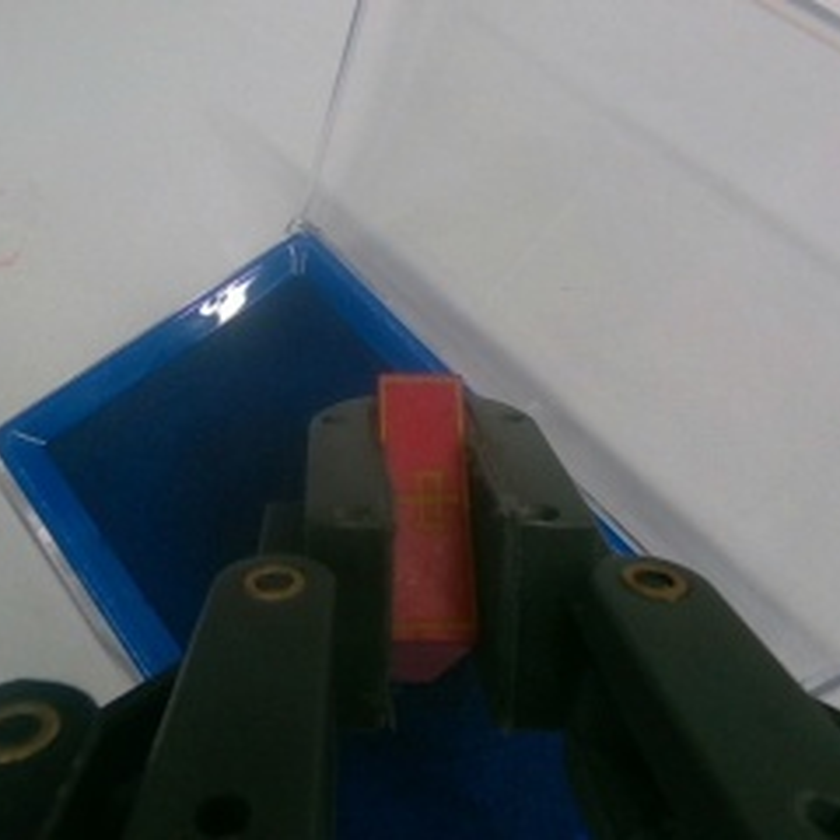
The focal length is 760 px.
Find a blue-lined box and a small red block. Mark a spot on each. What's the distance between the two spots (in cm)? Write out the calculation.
Blue-lined box: pixel (134, 435), depth ≈ 15.4 cm
Small red block: pixel (425, 526), depth ≈ 9.1 cm
Offset in the image plane ≈ 5.3 cm
Depth offset = 15.4 − 9.1 = 6.3 cm
Total distance = √(offset in the image plane² + depth offset²) = √(5.3² + 6.3²) = 8.2 cm
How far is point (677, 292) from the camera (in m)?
0.18
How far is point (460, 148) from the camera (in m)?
0.20
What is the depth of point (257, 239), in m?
0.20
